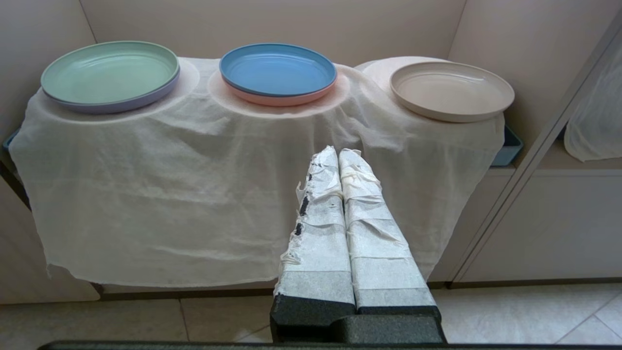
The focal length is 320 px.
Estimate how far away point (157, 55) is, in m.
0.556
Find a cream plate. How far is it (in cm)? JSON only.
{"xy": [452, 90], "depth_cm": 55.5}
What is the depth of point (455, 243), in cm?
66.5
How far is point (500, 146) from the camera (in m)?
0.495
